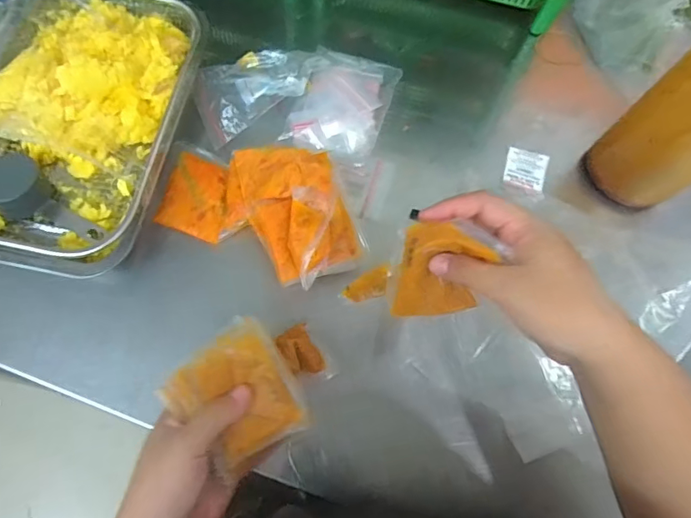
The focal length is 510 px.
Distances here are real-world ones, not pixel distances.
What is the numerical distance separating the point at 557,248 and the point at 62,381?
0.389 metres

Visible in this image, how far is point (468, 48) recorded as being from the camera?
664 millimetres

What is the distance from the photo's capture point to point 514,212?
0.317 meters

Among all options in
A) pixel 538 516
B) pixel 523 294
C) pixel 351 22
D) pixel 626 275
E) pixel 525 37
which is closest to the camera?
pixel 523 294

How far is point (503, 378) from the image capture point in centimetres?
42.0

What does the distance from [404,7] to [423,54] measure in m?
0.084

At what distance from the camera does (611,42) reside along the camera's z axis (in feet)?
1.898

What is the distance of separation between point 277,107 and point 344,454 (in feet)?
1.141

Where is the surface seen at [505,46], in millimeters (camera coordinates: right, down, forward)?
(197, -265, 634)

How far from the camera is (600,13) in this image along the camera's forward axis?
0.578m

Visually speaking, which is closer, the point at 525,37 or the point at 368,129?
the point at 368,129

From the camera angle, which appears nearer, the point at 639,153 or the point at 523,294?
the point at 523,294

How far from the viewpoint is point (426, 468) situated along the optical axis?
43.7cm

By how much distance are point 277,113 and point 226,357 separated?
0.958 ft

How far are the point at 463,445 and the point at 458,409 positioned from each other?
2.9 cm

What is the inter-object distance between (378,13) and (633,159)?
0.364 meters

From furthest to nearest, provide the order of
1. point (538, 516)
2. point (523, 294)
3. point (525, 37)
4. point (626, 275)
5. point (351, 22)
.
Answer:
point (351, 22) > point (525, 37) > point (538, 516) > point (626, 275) > point (523, 294)

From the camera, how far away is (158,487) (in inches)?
11.72

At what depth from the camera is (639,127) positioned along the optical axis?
0.452 m

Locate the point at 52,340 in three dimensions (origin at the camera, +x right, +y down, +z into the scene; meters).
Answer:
(-0.247, 0.069, 0.412)

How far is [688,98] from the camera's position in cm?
40.4

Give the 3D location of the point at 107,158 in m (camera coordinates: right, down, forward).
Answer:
(-0.234, -0.099, 0.471)

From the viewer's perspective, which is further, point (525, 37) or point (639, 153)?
point (525, 37)
